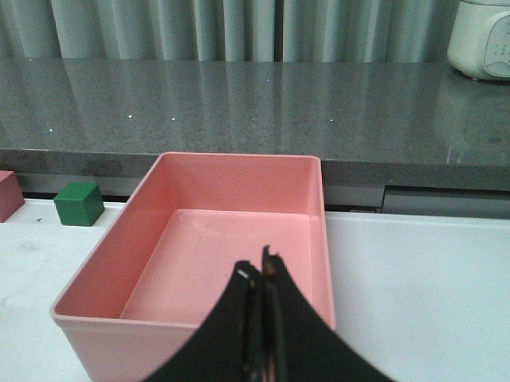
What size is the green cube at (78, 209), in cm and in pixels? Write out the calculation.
True size: about 6.6 cm
Opposite edges: (78, 183), (78, 225)
Size in the image = 225 - 183 = 42 px
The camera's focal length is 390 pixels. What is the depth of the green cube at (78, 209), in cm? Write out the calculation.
Distance = focal length * true size / size in the image = 390 * 6.6 / 42 = 61.3 cm
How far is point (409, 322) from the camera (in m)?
0.444
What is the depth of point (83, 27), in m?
1.186
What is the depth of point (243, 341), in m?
0.073
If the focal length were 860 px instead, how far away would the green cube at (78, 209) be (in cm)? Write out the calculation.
Distance = focal length * true size / size in the image = 860 * 6.6 / 42 = 135.1 cm
